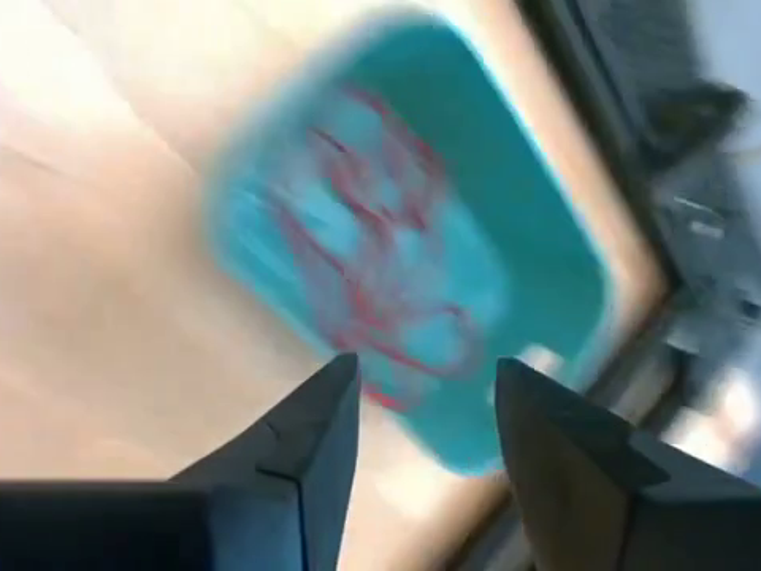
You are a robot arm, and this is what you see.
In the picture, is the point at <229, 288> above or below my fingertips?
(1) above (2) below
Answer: (1)
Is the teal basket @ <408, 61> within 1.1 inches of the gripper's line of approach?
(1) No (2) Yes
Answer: (1)
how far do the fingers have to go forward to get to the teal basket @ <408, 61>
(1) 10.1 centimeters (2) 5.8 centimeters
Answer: (1)
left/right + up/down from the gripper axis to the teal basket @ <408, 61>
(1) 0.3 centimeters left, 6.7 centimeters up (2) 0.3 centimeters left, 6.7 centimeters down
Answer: (1)
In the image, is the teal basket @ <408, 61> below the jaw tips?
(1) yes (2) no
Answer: (2)
